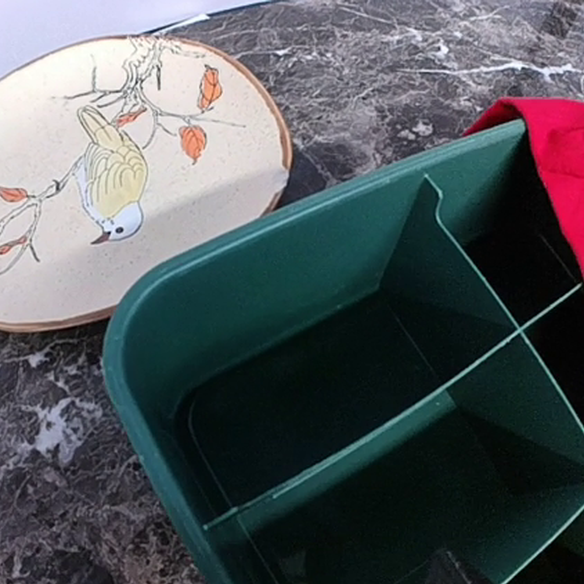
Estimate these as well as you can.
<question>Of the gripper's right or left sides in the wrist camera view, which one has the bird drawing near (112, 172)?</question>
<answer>left</answer>
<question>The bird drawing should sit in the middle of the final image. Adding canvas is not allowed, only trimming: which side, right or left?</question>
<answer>right</answer>
